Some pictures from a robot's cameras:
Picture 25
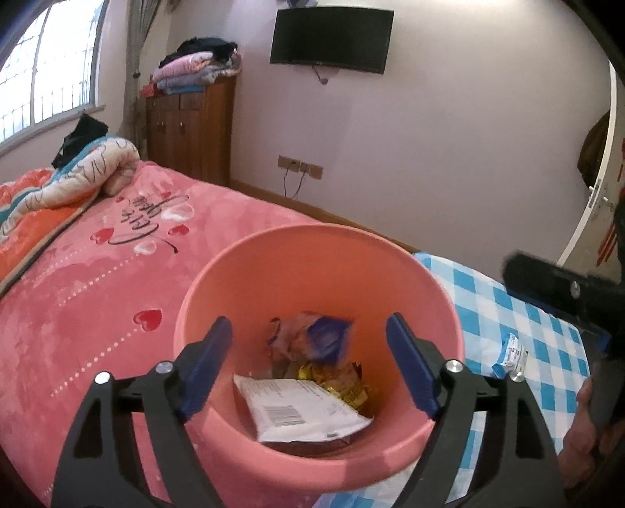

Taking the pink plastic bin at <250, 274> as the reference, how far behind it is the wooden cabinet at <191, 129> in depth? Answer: approximately 121.7 centimetres
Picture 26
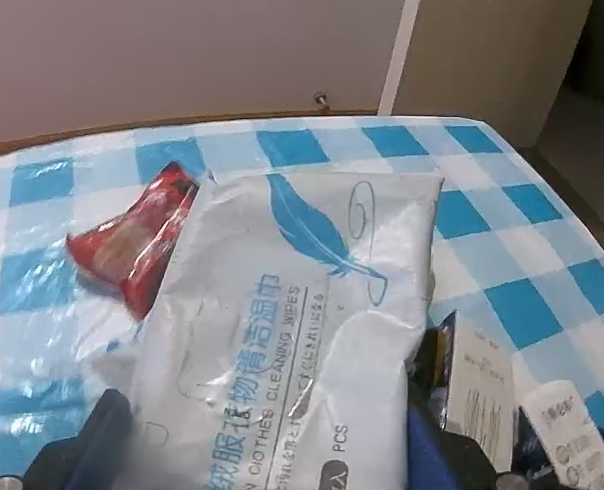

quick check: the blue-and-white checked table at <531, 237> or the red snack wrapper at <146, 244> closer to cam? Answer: the red snack wrapper
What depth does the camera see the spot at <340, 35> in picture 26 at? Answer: approximately 142.4 centimetres
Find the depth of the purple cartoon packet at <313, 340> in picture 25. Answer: approximately 25.5 centimetres
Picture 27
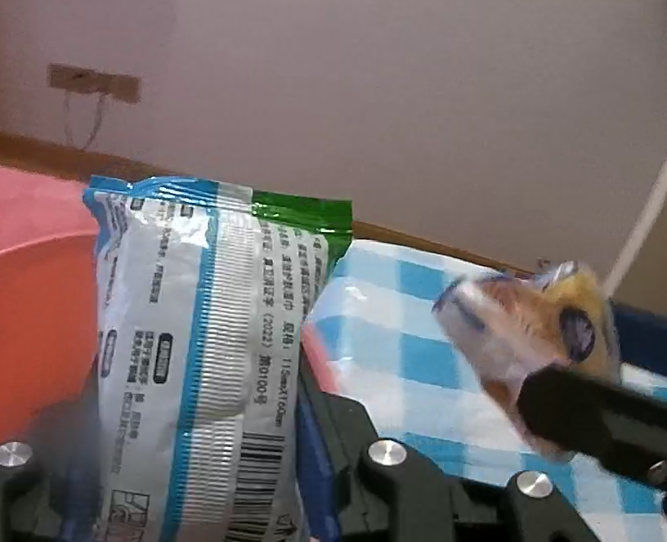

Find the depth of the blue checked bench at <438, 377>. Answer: approximately 43.0 centimetres
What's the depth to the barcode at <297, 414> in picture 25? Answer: approximately 16.1 centimetres
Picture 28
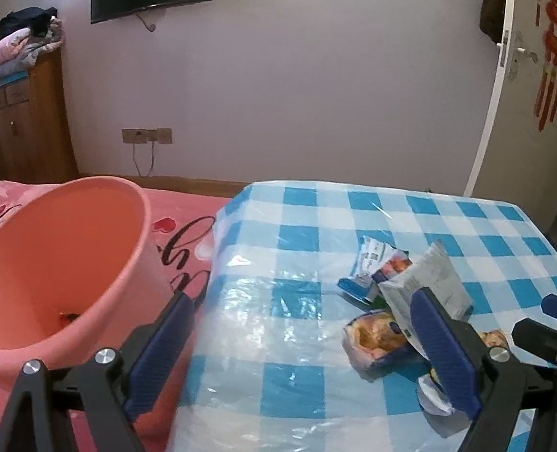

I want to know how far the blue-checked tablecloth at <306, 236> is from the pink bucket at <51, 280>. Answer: approximately 34.8 centimetres
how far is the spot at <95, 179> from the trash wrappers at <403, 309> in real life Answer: approximately 33.7 centimetres
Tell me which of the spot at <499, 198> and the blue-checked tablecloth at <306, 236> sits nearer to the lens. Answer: the blue-checked tablecloth at <306, 236>
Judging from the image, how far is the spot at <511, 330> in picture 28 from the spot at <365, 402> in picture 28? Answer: approximately 21.6 centimetres
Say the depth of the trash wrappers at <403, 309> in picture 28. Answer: approximately 25.3 centimetres
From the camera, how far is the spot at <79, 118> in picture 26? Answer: approximately 130.7 centimetres
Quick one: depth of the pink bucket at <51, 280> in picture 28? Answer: approximately 27.0 centimetres
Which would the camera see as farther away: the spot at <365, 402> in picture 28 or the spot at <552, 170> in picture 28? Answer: the spot at <552, 170> in picture 28
